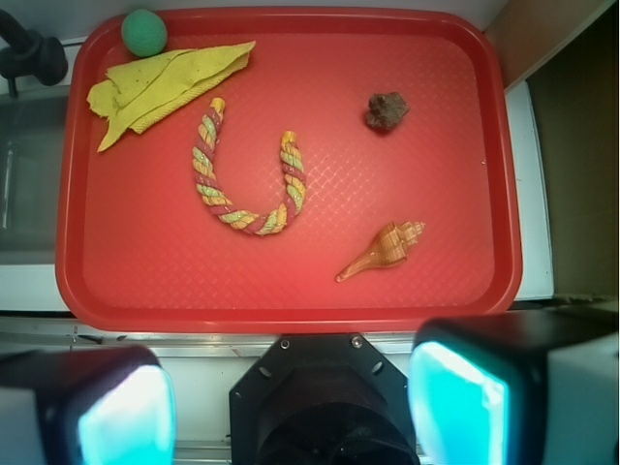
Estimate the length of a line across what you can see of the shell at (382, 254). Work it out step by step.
Physical size ~ 2.4 cm
Edges: (371, 244), (393, 264)
Apparent size = sqrt((393 - 371)**2 + (264 - 244)**2) = 30 px
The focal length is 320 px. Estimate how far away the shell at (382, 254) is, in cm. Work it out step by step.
Depth = focal length * physical size / apparent size = 320 * 2.4 / 30 = 25.6 cm
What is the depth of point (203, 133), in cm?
27.6
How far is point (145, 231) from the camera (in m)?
0.279
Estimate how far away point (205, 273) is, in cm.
27.7
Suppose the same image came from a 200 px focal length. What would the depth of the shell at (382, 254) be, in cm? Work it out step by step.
Depth = focal length * physical size / apparent size = 200 * 2.4 / 30 = 16.0 cm
